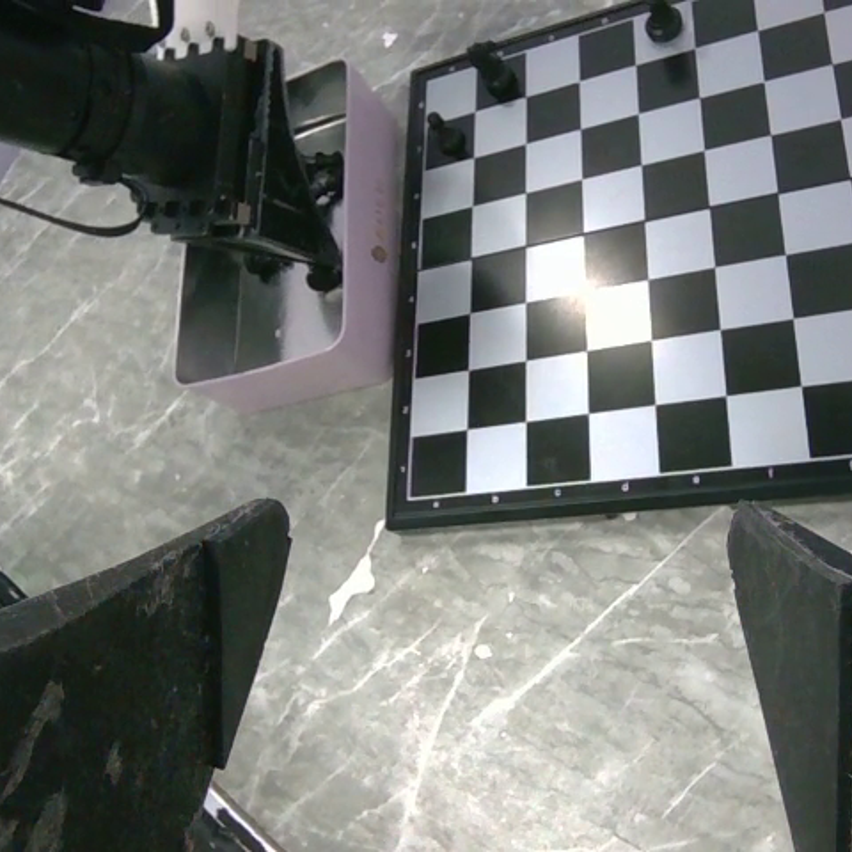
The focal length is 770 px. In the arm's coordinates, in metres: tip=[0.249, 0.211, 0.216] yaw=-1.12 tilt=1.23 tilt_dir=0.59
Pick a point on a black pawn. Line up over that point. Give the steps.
Black pawn: at (451, 137)
Where the gripper would land: (702, 613)
Gap right in the image ≈ -0.118 m
Gap up in the image ≈ 0.266 m
Image right, in the arm's axes = (cos(yaw), sin(yaw)) = (cos(-1.12), sin(-1.12)) = (0.436, -0.900)
Image up, in the arm's axes = (-sin(yaw), cos(yaw)) = (0.900, 0.436)
Move = gap right × image right + gap up × image up = -0.118 × (0.436, -0.900) + 0.266 × (0.900, 0.436) = (0.188, 0.222) m
Goal = tip + move = (0.249, 0.211) + (0.188, 0.222) = (0.437, 0.433) m
Distance to move = √(0.188² + 0.222²) = 0.291 m
Lined up before the move (within 0.02 m)? 0.291 ≥ 0.02, so no
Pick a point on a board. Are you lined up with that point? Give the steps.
Board: at (702, 329)
Where the gripper would land: (702, 613)
Gap right in the image ≈ 0.012 m
Gap up in the image ≈ 0.124 m
Image right, in the arm's axes = (cos(yaw), sin(yaw)) = (cos(-1.12), sin(-1.12)) = (0.436, -0.900)
Image up, in the arm's axes = (-sin(yaw), cos(yaw)) = (0.900, 0.436)
Move = gap right × image right + gap up × image up = 0.012 × (0.436, -0.900) + 0.124 × (0.900, 0.436) = (0.117, 0.043) m
Goal = tip + move = (0.249, 0.211) + (0.117, 0.043) = (0.366, 0.254) m
Distance to move = √(0.117² + 0.043²) = 0.125 m
Lined up (within 0.02 m)? 0.125 ≥ 0.02, so no
